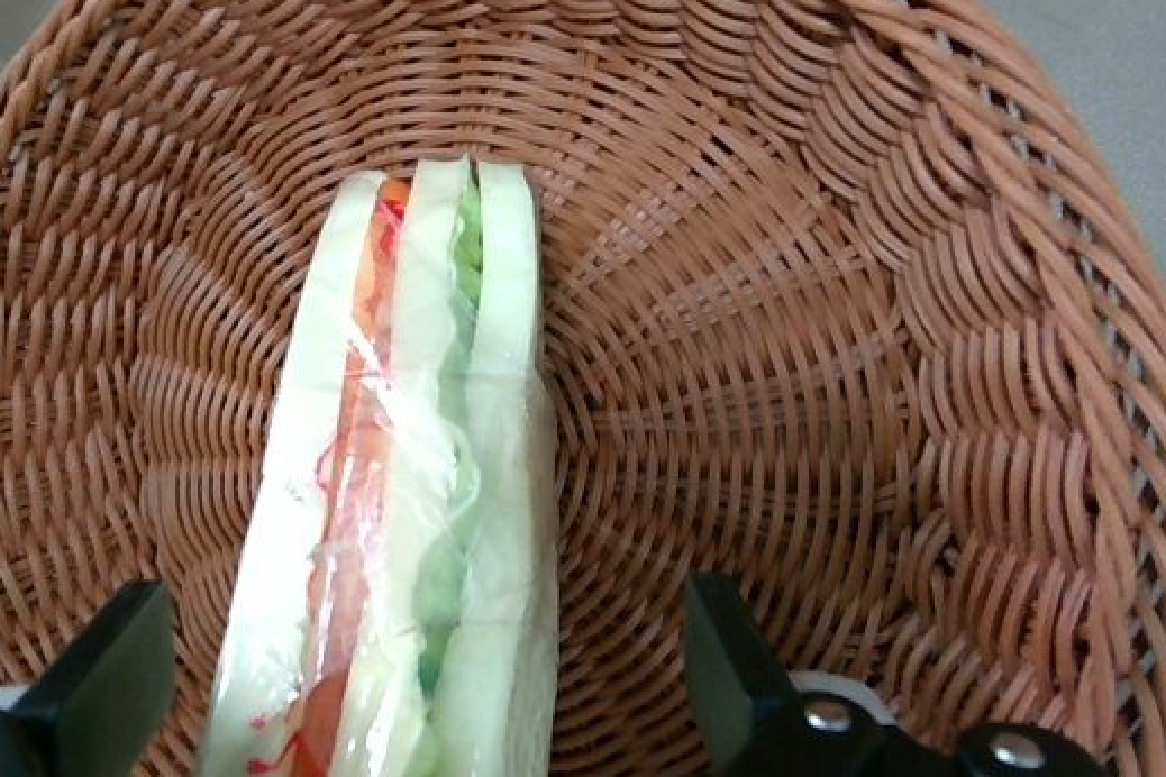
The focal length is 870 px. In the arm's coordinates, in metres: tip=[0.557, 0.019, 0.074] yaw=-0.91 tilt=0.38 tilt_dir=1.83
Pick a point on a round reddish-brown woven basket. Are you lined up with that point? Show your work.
Round reddish-brown woven basket: pixel (839, 281)
Going straight down, the gripper lands at: (422, 547)
Gap right in the picture ≈ 0.075 m
Gap up in the picture ≈ 0.048 m
Picture right, in the arm's axes = (cos(yaw), sin(yaw)) = (cos(-0.91), sin(-0.91)) = (0.614, -0.790)
Picture up, in the arm's axes = (-sin(yaw), cos(yaw)) = (0.790, 0.614)
Move = gap right × picture right + gap up × picture up = 0.075 × (0.614, -0.790) + 0.048 × (0.790, 0.614) = (0.084, -0.030) m
Target = tip + move = (0.557, 0.019) + (0.084, -0.030) = (0.641, -0.011) m
Distance to move = √(0.084² + (-0.030)²) = 0.089 m
Lined up (within 0.02 m)? 0.089 ≥ 0.02, so no
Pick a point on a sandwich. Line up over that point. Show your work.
Sandwich: pixel (412, 501)
Going straight down, the gripper lands at: (422, 547)
Gap right in the picture ≈ 0.004 m
Gap up in the picture ≈ 0.013 m
Picture right, in the arm's axes = (cos(yaw), sin(yaw)) = (cos(-0.91), sin(-0.91)) = (0.614, -0.790)
Picture up, in the arm's axes = (-sin(yaw), cos(yaw)) = (0.790, 0.614)
Move = gap right × picture right + gap up × picture up = 0.004 × (0.614, -0.790) + 0.013 × (0.790, 0.614) = (0.013, 0.005) m
Target = tip + move = (0.557, 0.019) + (0.013, 0.005) = (0.570, 0.024) m
Distance to move = √(0.013² + 0.005²) = 0.014 m
Lined up already (within 0.02 m)? 0.014 < 0.02, so yes
